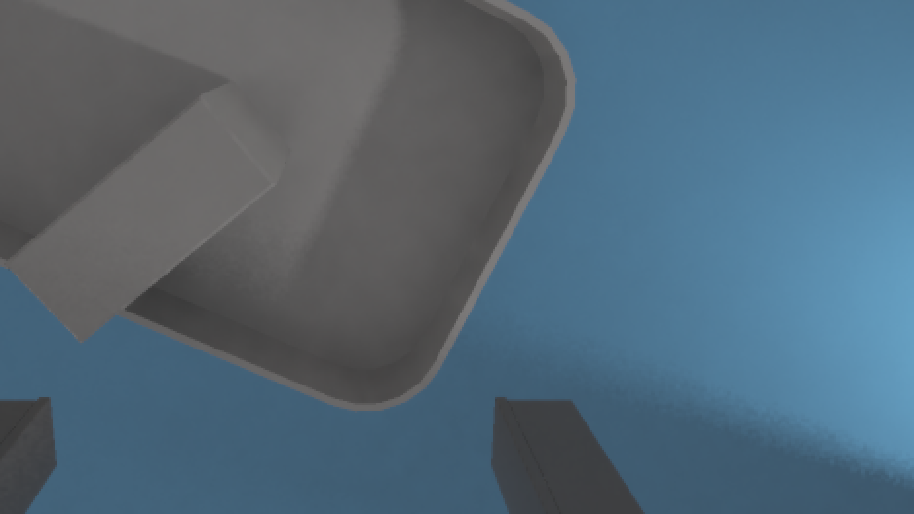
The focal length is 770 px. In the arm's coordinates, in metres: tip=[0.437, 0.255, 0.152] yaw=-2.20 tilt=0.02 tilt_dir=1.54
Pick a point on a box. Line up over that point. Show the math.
Box: at (152, 211)
Where the gripper would land: (305, 254)
Offset right in the image ≈ -0.032 m
Offset up in the image ≈ 0.025 m
Image right, in the arm's axes = (cos(yaw), sin(yaw)) = (cos(-2.20), sin(-2.20)) = (-0.589, -0.808)
Image up, in the arm's axes = (-sin(yaw), cos(yaw)) = (0.808, -0.589)
Move = offset right * image right + offset up * image up = -0.032 * (-0.589, -0.808) + 0.025 * (0.808, -0.589) = (0.039, 0.011) m
Target = tip + move = (0.437, 0.255) + (0.039, 0.011) = (0.476, 0.266) m
Length of the move = sqrt(0.039^2 + 0.011^2) = 0.041 m
Lined up before the move (within 0.02 m)? 0.041 >= 0.02, so no
